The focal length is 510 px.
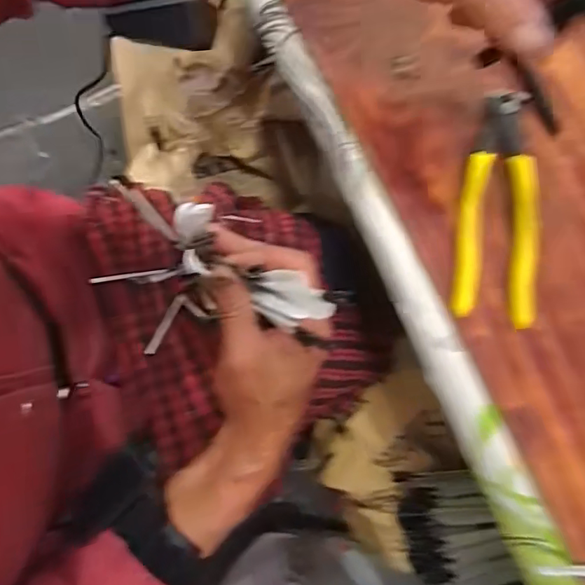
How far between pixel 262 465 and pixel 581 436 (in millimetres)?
195

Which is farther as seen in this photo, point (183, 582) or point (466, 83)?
point (466, 83)

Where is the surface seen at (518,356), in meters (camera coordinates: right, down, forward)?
(0.143, 0.039, 0.333)

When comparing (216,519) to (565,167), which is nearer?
(216,519)

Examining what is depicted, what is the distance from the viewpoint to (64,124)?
1.137 meters

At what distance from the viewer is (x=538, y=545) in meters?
0.330

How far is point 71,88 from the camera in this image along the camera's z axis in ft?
3.679

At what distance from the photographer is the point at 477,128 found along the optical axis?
0.365 m

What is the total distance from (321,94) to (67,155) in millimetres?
937

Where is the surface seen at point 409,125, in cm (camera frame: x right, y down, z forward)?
(8.4, -12.1, 36.2)

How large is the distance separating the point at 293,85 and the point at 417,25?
4.25 inches

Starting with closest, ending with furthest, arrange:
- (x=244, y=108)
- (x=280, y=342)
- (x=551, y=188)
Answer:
(x=280, y=342)
(x=551, y=188)
(x=244, y=108)

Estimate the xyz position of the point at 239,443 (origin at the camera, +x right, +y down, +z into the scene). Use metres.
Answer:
(-0.033, 0.092, 0.324)

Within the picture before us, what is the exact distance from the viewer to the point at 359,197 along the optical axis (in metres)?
0.379

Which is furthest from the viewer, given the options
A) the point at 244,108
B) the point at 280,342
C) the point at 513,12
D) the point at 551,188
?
the point at 244,108

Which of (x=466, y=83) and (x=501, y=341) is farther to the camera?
(x=466, y=83)

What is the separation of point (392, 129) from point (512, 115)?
8.5 cm

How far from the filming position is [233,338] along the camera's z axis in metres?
0.308

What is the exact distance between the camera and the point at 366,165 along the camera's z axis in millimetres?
371

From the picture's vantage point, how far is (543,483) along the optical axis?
12.71 inches

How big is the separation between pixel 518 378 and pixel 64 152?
110.8 cm

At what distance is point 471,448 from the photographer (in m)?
0.345

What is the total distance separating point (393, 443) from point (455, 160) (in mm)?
393
